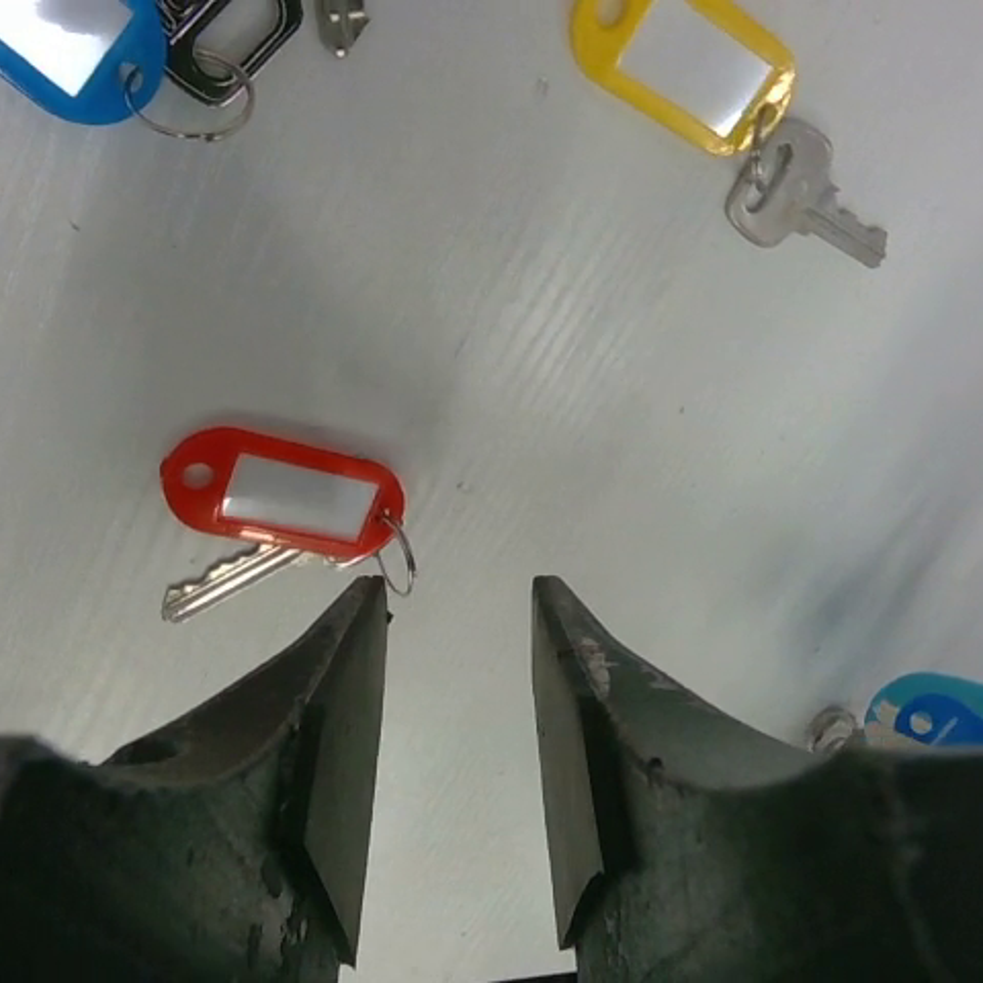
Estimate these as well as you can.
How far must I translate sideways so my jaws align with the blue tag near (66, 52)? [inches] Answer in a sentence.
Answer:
The lateral offset of the blue tag near (66, 52) from the gripper fingertips is 2.0 inches left.
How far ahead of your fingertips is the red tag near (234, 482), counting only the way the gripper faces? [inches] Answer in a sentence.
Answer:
The fingertips would draw level with the red tag near (234, 482) after a forward move of 0.7 inches.
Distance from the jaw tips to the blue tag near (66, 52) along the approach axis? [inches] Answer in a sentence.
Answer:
In the gripper's forward direction, the gap from the tips to the blue tag near (66, 52) measures 1.4 inches.
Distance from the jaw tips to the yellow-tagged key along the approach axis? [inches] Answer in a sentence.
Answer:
For the fingertips to be even with the yellow-tagged key, the arm must advance 2.9 inches.
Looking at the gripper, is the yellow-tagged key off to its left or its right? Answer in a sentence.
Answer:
To grasp the yellow-tagged key, the jaws have to slide right.
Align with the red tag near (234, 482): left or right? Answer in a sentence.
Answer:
To grasp the red tag near (234, 482), the jaws have to slide left.
